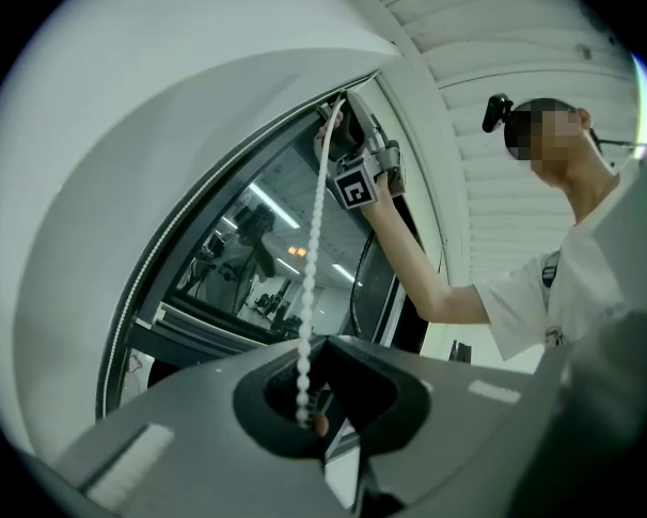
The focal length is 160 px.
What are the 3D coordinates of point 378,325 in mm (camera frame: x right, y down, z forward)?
(249, 301, 679)

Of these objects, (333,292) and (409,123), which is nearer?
(333,292)

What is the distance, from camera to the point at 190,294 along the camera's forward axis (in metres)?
0.256

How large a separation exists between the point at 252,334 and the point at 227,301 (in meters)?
0.098

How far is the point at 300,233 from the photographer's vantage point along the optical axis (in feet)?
1.392

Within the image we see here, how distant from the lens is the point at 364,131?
0.205 m

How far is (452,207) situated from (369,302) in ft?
4.034

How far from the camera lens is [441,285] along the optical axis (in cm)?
26.6

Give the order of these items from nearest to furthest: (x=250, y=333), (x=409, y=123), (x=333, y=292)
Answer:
(x=250, y=333), (x=333, y=292), (x=409, y=123)

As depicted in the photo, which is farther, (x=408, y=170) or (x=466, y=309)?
(x=408, y=170)

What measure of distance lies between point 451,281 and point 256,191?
2.640 meters

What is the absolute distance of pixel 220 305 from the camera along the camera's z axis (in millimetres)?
296

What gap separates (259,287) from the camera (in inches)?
14.02

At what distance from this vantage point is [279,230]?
0.383 metres

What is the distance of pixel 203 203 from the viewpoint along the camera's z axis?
0.242m

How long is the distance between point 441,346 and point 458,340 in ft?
1.243

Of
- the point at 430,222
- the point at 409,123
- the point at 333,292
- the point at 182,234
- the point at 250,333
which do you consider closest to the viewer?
the point at 182,234

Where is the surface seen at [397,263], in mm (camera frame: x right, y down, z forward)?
(133, 8, 274)

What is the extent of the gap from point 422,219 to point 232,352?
1.155 m

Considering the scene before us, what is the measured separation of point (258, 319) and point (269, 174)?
0.343 metres

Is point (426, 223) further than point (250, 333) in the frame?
Yes

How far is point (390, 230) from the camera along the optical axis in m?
0.259

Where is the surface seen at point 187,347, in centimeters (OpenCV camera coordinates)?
(-26.5, 17.3, 23.6)
